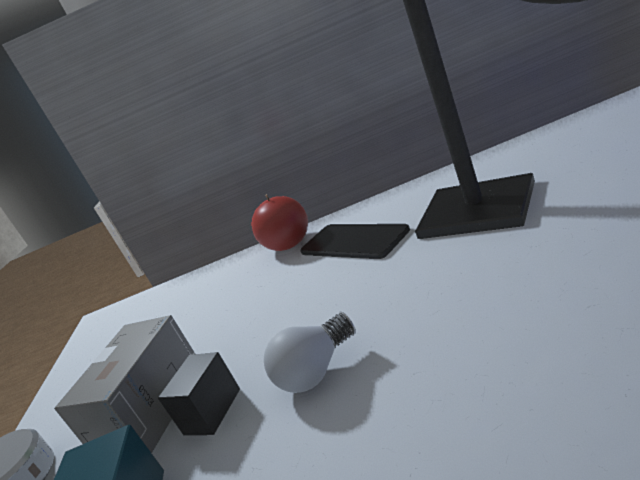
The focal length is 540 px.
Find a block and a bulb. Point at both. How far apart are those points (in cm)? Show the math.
Block: pixel (200, 394), depth ≈ 47.7 cm
Bulb: pixel (304, 353), depth ≈ 45.9 cm
Gap in the image plane ≈ 10.2 cm
Depth gap = 47.7 - 45.9 = 1.8 cm
Distance = √(gap in the image plane² + depth gap²) = √(10.2² + 1.8²) = 10.4 cm
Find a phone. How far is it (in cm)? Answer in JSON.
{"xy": [356, 240], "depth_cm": 69.7}
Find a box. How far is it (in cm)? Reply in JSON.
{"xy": [127, 383], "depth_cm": 48.8}
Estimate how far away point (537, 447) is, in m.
0.349
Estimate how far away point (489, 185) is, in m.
0.670
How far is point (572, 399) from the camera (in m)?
0.370
